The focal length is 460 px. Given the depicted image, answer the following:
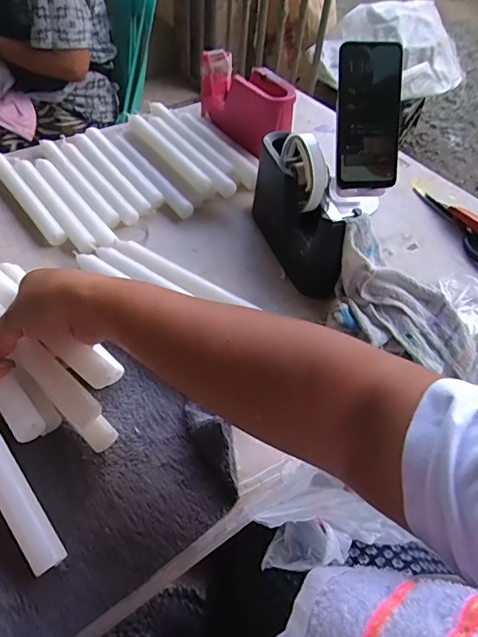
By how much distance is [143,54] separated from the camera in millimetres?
1154

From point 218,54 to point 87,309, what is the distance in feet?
1.796

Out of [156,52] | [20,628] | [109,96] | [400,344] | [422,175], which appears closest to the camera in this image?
[20,628]

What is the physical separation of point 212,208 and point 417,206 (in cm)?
28.7

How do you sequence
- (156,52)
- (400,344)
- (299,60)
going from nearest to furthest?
(400,344) < (299,60) < (156,52)

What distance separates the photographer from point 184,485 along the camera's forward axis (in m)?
0.370

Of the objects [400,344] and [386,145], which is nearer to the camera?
[400,344]

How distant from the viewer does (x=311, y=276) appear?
516 mm

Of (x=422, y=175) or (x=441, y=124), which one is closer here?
(x=422, y=175)

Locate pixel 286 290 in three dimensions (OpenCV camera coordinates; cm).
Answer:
(5.5, -3.3, 53.2)

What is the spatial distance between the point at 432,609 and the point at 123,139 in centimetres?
66.9

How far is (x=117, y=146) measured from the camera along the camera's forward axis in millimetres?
664

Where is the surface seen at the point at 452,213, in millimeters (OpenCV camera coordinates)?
(287, -141, 623)

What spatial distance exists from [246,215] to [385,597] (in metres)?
0.492

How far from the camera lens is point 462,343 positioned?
466 millimetres

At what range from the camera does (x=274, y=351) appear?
0.285m

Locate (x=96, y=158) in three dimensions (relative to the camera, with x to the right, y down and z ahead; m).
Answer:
(-0.198, -0.221, 0.642)

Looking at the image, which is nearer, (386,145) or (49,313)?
(49,313)

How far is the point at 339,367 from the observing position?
0.898 feet

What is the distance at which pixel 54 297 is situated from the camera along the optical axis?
32.9 cm

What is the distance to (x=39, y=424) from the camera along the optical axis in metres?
0.358

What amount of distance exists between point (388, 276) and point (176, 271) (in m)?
0.227

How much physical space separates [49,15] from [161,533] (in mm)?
1062
